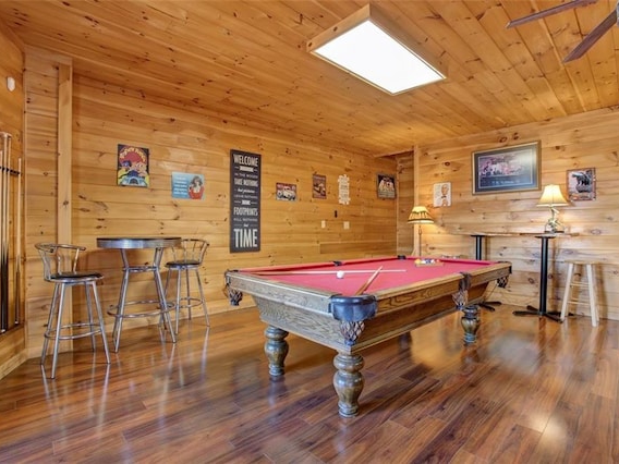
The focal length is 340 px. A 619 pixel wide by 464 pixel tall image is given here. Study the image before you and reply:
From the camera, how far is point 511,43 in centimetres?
243

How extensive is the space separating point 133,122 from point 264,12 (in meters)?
2.04

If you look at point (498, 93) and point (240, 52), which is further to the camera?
point (498, 93)

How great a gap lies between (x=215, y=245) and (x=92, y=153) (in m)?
1.54

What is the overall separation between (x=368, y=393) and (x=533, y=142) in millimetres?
3944

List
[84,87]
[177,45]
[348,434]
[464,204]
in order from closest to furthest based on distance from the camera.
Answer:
[348,434] → [177,45] → [84,87] → [464,204]

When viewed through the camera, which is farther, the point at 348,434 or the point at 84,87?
the point at 84,87

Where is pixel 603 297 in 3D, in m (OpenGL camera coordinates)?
(3.35, -0.75, -3.75)

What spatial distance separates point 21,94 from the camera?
267 cm

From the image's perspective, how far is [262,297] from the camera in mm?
2112

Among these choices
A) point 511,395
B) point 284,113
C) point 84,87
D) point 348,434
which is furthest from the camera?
point 284,113

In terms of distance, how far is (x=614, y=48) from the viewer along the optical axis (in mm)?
2487

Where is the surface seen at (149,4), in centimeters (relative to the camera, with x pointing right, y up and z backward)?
(-98, 140, -212)

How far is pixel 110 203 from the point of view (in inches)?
133

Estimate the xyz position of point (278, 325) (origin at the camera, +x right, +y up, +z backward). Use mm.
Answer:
(-197, -597, -2178)

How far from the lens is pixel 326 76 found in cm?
303

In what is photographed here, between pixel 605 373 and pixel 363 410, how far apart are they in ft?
5.88

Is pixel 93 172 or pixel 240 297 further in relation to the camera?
pixel 93 172

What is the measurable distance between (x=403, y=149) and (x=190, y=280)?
3.95m

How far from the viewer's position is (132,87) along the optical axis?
3.38 m

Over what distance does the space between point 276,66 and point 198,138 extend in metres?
1.52

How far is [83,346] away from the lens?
2.94 metres

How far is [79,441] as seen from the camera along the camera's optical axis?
1635 millimetres
